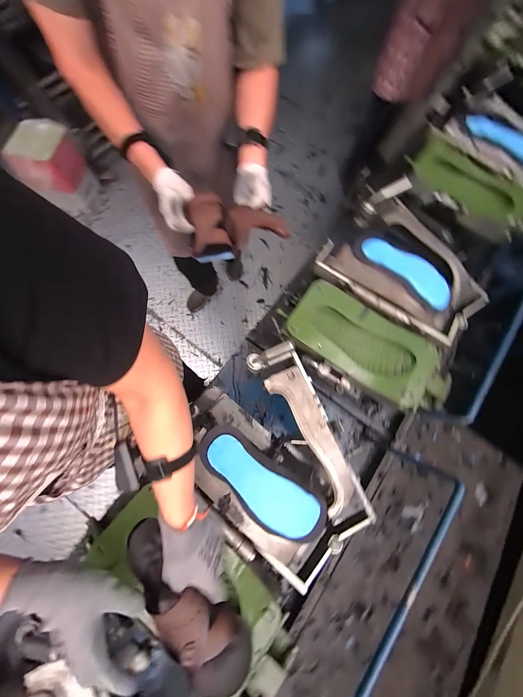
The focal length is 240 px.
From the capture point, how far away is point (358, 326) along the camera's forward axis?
577mm

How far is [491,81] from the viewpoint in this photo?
77.9cm

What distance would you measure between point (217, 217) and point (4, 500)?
0.57 metres

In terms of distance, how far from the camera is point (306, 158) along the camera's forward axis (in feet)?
5.62

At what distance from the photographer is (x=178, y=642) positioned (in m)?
0.36

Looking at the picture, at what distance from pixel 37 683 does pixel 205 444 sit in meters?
0.44

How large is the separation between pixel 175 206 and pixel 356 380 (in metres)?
0.57

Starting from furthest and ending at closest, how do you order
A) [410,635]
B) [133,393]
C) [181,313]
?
[181,313] > [410,635] > [133,393]

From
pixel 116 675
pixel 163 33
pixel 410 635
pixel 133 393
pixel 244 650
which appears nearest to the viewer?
pixel 133 393

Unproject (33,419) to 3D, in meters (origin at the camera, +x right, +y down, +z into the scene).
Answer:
(-0.176, 0.054, 0.184)

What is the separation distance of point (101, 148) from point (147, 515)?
2101 millimetres

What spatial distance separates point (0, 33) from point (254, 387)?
2.06m

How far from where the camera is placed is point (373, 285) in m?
0.59

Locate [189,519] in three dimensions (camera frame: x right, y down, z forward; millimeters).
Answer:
(-106, 250, 348)

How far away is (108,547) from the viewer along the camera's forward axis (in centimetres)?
42.7

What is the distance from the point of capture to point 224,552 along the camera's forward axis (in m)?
0.44

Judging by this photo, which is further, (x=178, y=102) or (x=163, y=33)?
(x=178, y=102)

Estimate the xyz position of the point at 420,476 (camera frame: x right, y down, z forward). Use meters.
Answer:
(0.494, 0.399, 0.742)

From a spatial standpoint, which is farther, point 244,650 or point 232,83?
point 232,83

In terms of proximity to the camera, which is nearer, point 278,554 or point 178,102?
point 278,554

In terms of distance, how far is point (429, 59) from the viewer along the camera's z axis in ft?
4.04

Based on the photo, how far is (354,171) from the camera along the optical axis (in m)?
2.12

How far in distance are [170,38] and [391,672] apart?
1.53 metres
